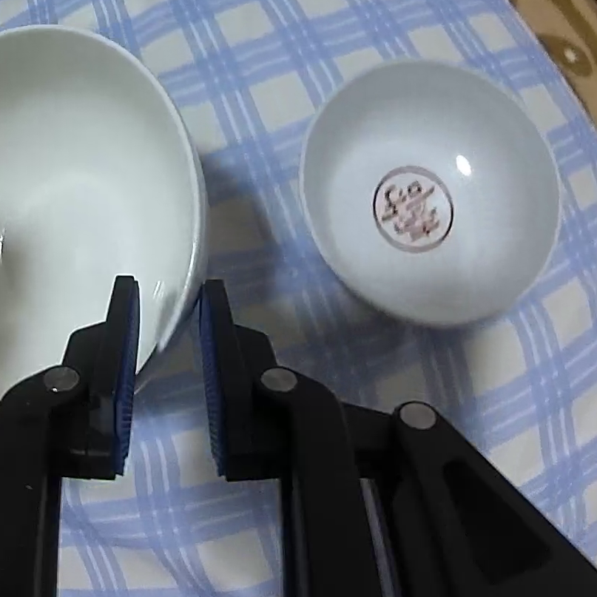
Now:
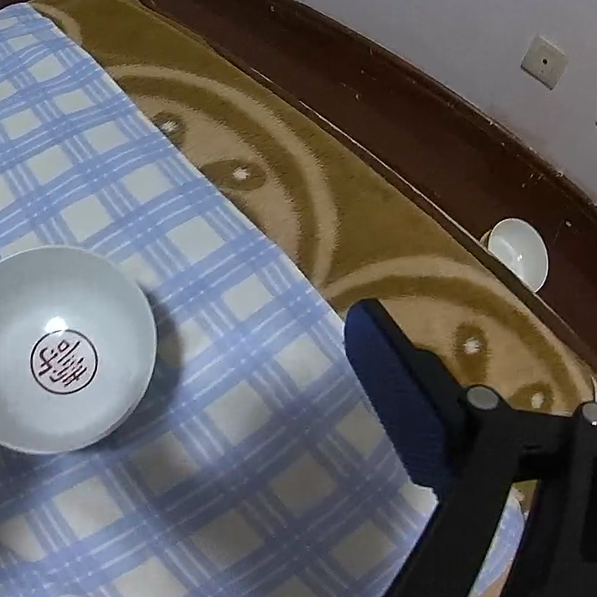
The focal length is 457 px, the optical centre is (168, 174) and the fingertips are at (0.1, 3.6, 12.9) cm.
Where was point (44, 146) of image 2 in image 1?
out of view
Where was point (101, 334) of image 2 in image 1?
[463, 184]
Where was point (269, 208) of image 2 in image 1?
[595, 101]
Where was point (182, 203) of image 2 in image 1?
[527, 65]
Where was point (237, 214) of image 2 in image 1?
[572, 96]
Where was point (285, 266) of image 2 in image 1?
out of view
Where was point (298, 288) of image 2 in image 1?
out of view
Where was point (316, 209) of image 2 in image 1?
out of view
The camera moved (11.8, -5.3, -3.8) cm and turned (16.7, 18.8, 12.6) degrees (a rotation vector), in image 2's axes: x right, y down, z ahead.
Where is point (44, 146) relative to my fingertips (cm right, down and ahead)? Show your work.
Match in image 1: out of view, so can't triangulate
Depth by eye ≈ 35.5 cm
Right of the camera ≈ -9.9 cm
Down from the camera ≈ -2.2 cm
From the fingertips = (right, down, depth) - fingertips = (-9.9, -2.2, 35.5) - (0.1, 3.6, 12.9) = (-10.0, -5.8, 22.6) cm
If I closed now, would that point be between the fingertips? no
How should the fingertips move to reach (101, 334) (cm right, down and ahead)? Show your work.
Match in image 1: (463, 184)
Lens distortion: too large to triangulate
Depth by eye ≈ 25.5 cm
Right of the camera ≈ -3.9 cm
Down from the camera ≈ 9.4 cm
From the fingertips = (right, down, depth) - fingertips = (-3.9, 9.4, 25.5) - (0.1, 3.6, 12.9) = (-4.0, 5.8, 12.6) cm
If I closed now, would that point be between the fingertips? no
